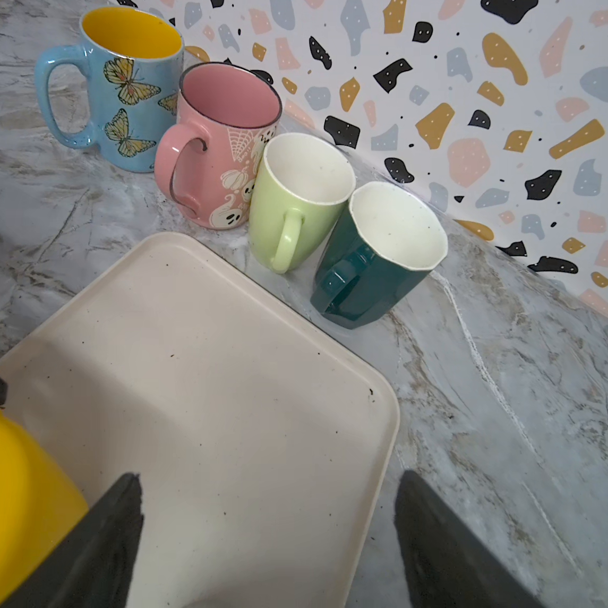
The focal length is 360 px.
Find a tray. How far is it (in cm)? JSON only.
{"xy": [177, 380], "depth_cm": 27.9}
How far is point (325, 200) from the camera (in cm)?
33.4
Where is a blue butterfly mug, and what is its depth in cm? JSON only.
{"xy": [137, 35], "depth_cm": 34.4}
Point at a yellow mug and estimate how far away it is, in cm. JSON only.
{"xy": [304, 175], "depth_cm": 34.0}
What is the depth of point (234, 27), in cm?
52.0
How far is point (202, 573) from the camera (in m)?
0.222
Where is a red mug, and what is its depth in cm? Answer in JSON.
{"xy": [230, 104], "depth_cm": 33.8}
